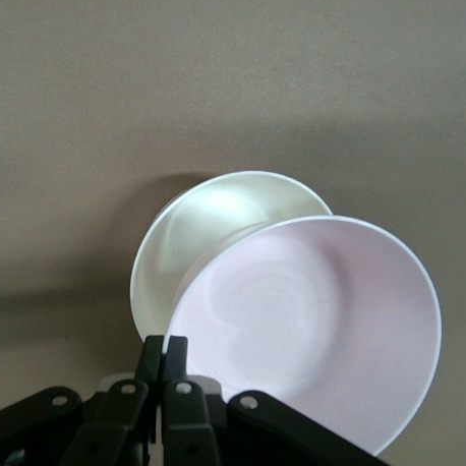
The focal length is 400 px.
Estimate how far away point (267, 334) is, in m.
0.20
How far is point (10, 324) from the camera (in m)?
0.23
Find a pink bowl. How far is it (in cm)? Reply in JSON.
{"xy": [309, 325], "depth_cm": 19.8}
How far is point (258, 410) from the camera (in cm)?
10.8
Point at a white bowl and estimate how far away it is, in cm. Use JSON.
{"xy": [197, 233], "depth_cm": 22.9}
